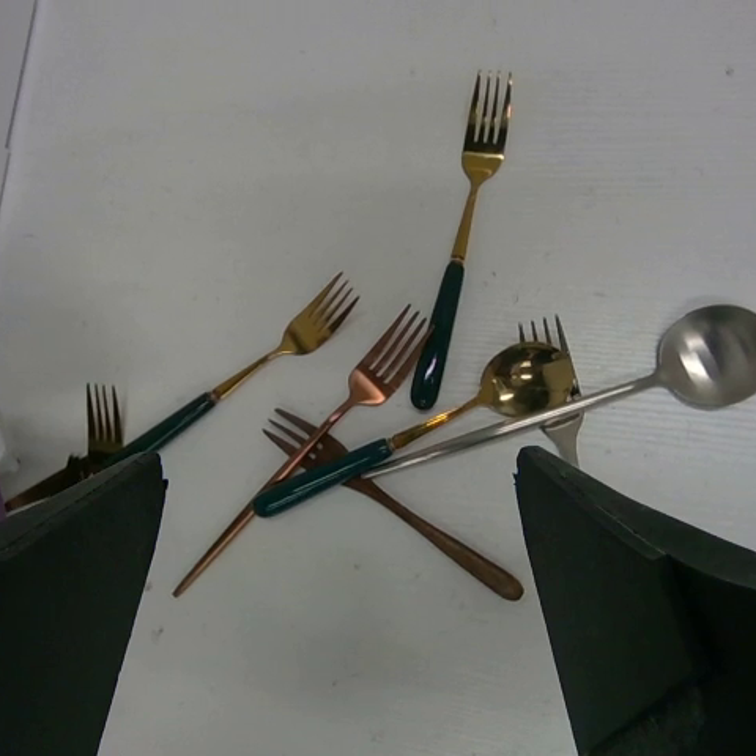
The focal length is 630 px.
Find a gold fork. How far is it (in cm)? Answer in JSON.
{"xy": [489, 118], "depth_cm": 35.7}
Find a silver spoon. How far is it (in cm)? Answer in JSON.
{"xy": [720, 353], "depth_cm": 29.3}
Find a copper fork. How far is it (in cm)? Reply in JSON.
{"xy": [328, 449], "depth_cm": 35.0}
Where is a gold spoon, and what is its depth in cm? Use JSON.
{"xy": [526, 378], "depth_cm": 30.4}
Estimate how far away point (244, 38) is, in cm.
40.9
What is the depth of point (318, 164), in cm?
38.1
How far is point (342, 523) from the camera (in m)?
0.34
